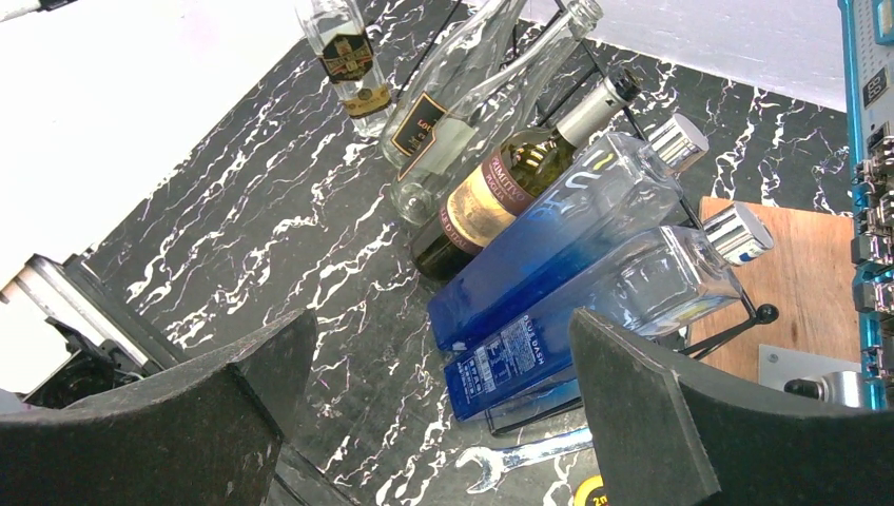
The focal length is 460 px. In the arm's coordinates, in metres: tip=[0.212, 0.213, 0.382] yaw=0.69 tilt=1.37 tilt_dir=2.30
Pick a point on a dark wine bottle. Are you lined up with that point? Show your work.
Dark wine bottle: pixel (520, 169)
Going straight down, the gripper lands at: (508, 444)
Error right in the picture ≈ 0.037 m
Error up in the picture ≈ 0.217 m
Picture right, in the arm's axes = (cos(yaw), sin(yaw)) = (cos(0.69), sin(0.69)) = (0.771, 0.637)
Picture up, in the arm's axes = (-sin(yaw), cos(yaw)) = (-0.637, 0.771)
Move = error right × picture right + error up × picture up = 0.037 × (0.771, 0.637) + 0.217 × (-0.637, 0.771) = (-0.110, 0.191) m
New position = tip + move = (0.212, 0.213) + (-0.110, 0.191) = (0.102, 0.404) m
Length of the move = √((-0.110)² + 0.191²) = 0.220 m
Lined up (within 0.02 m)? 0.220 ≥ 0.02, so no
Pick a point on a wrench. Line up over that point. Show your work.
Wrench: pixel (498, 461)
Going straight down, the gripper lands at: (508, 444)
Error right in the picture ≈ -0.011 m
Error up in the picture ≈ -0.015 m
Picture right, in the arm's axes = (cos(yaw), sin(yaw)) = (cos(0.69), sin(0.69)) = (0.771, 0.637)
Picture up, in the arm's axes = (-sin(yaw), cos(yaw)) = (-0.637, 0.771)
Move = error right × picture right + error up × picture up = -0.011 × (0.771, 0.637) + (-0.015) × (-0.637, 0.771) = (0.001, -0.019) m
New position = tip + move = (0.212, 0.213) + (0.001, -0.019) = (0.213, 0.194) m
Length of the move = √(0.001² + (-0.019)²) = 0.019 m
Lined up already (within 0.02 m)? 0.019 < 0.02, so yes
